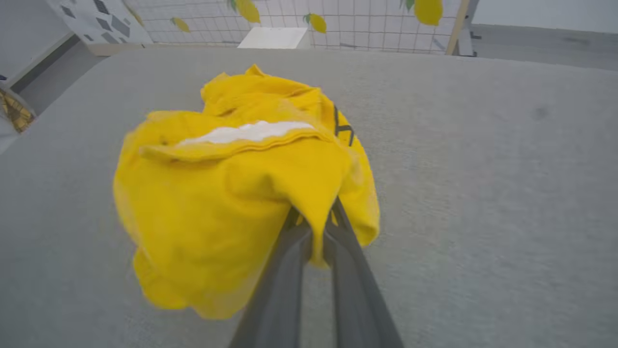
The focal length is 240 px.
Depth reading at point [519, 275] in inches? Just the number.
6.3
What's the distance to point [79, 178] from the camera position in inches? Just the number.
11.0
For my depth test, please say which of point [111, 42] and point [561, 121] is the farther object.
point [111, 42]
